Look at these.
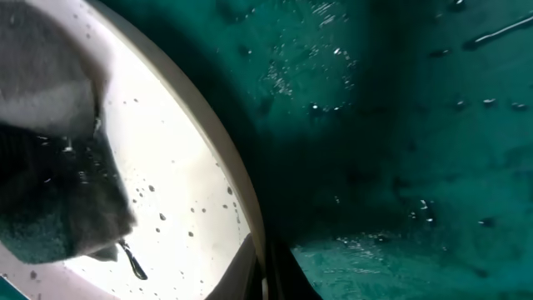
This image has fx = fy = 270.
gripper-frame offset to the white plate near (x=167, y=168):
Left by 34 millimetres, up by 25 millimetres, forward by 13 millimetres.
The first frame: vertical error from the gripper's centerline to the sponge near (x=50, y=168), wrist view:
Up by 23 millimetres.
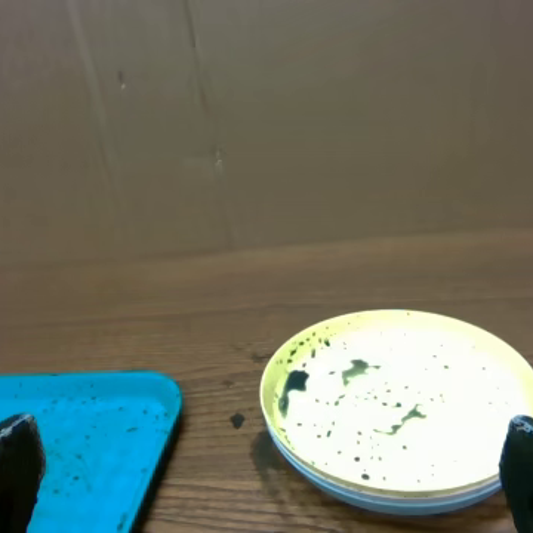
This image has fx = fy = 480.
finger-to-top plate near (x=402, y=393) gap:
276 millimetres.
